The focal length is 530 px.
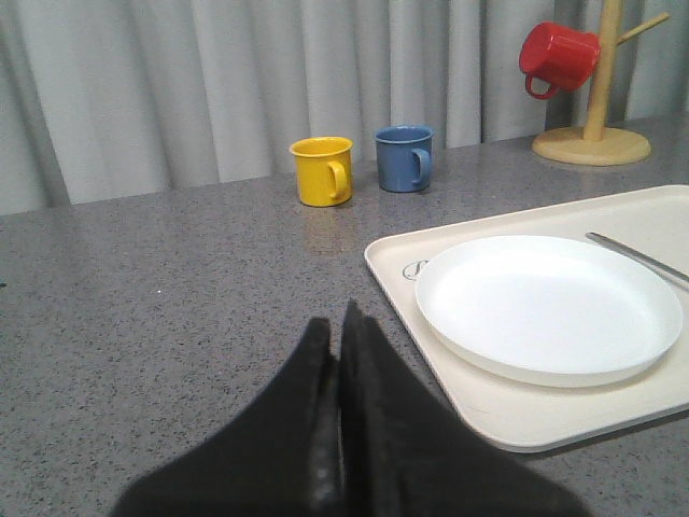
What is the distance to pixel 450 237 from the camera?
531 millimetres

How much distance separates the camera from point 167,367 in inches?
15.19

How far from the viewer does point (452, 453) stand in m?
0.067

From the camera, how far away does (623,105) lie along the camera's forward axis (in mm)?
865

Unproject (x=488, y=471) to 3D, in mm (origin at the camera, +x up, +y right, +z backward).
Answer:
(-28, 17, -62)

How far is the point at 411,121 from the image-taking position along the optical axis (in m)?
0.779

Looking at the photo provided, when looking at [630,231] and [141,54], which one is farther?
[141,54]

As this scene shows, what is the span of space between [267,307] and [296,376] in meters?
0.363

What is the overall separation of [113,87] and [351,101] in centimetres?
31.2

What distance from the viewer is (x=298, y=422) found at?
0.244 ft

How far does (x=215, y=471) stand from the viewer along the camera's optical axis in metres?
0.061

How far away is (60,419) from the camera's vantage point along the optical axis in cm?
34.7

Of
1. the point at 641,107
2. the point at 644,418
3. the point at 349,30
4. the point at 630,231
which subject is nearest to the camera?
the point at 644,418

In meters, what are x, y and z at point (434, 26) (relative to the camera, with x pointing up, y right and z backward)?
(0.291, 0.124, -0.742)

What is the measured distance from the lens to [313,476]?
2.45 inches

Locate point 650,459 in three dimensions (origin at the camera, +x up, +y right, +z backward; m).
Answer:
(-0.120, 0.163, -0.284)

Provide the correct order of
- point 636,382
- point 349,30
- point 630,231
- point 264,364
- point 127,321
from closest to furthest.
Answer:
point 636,382
point 264,364
point 127,321
point 630,231
point 349,30

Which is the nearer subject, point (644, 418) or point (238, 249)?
point (644, 418)

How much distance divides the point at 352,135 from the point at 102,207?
35.7 centimetres

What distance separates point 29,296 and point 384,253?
337 millimetres

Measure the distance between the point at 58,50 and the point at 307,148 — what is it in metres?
0.317

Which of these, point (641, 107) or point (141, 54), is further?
point (641, 107)

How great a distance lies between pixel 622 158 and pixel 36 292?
0.695 meters
